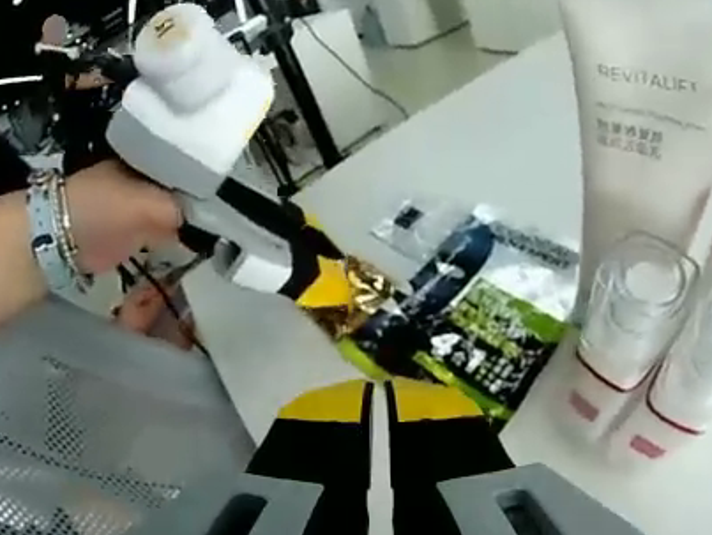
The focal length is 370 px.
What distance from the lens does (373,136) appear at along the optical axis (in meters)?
2.063

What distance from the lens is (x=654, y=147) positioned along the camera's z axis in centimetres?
7.9

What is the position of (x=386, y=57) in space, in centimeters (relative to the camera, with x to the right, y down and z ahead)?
(26.3, -195.5, 308.5)

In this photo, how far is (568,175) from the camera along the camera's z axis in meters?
0.282

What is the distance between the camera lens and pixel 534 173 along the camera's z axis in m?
0.299

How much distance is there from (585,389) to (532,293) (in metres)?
0.114

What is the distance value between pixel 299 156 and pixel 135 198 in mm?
1948

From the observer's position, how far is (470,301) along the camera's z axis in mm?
234

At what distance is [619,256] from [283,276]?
16.2 centimetres

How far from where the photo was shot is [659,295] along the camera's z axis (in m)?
0.073

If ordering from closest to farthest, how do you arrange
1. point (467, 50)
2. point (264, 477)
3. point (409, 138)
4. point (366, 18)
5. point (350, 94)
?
point (264, 477), point (409, 138), point (350, 94), point (467, 50), point (366, 18)

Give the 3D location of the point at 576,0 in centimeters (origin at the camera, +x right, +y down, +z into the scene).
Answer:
(6.2, -7.3, 7.1)

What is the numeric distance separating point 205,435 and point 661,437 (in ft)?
0.806

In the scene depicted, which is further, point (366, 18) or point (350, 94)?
point (366, 18)

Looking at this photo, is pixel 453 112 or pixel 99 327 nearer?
pixel 99 327

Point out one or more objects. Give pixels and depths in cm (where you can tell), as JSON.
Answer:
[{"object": "tube", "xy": [656, 120], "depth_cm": 7.4}, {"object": "sachets", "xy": [474, 304], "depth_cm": 23.1}, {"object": "grey mesh chair", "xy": [59, 489]}]

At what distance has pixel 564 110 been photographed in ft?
1.155

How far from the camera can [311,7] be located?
3289 mm
